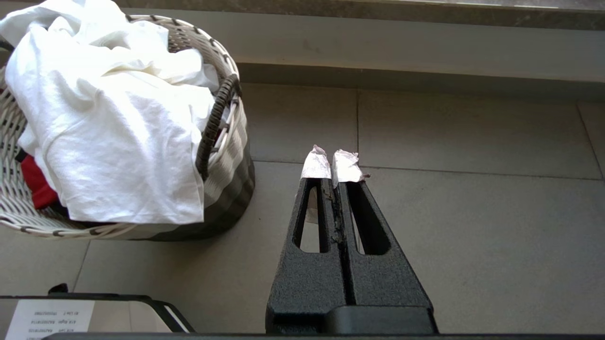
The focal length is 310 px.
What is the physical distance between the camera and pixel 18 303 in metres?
0.412

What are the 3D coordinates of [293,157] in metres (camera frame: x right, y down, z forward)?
(-0.030, -0.032, 0.789)

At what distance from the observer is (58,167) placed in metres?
0.332

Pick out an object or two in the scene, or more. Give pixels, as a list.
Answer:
- basket (232, 156)

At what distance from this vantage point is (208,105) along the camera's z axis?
425mm

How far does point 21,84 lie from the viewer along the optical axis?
364 millimetres

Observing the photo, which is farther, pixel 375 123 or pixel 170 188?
pixel 375 123

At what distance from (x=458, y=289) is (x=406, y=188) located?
24.6 cm

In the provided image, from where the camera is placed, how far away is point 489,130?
81.8 cm

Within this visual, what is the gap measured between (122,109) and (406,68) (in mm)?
670

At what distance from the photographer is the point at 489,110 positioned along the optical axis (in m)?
0.839

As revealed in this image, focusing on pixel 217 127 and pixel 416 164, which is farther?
pixel 416 164

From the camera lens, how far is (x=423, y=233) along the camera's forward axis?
0.713 m

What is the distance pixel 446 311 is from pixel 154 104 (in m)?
0.670

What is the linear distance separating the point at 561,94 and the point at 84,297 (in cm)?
114.3

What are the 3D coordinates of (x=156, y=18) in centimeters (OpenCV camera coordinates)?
(-23.9, -24.5, 49.5)

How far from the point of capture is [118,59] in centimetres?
39.3
